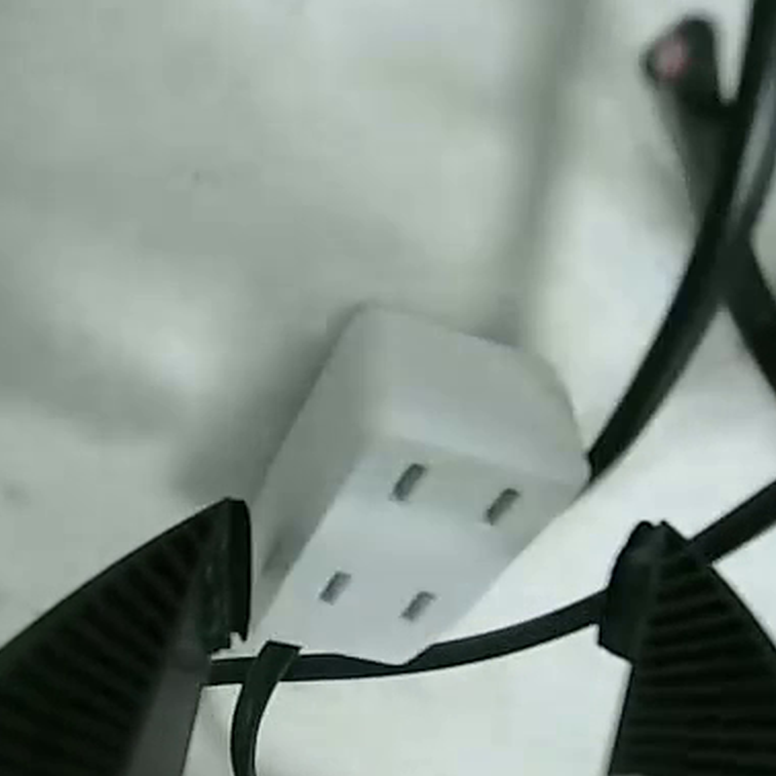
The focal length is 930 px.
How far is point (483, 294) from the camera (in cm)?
11.3
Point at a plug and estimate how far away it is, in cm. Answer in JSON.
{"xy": [432, 450], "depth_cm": 10.3}
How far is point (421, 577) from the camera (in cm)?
12.4
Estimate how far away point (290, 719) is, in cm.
19.9
